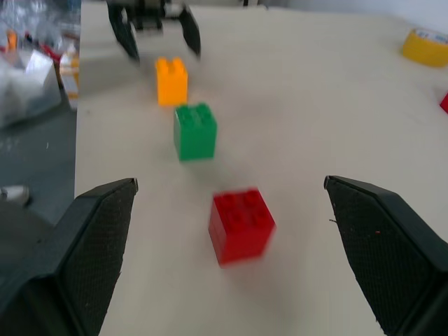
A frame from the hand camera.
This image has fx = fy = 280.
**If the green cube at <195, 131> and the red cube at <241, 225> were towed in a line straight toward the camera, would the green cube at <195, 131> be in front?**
no

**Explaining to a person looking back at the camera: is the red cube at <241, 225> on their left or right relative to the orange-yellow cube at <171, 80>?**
left

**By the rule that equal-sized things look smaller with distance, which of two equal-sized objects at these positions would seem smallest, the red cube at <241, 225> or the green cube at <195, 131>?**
the green cube

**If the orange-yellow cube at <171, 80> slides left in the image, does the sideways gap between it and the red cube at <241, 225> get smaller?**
no

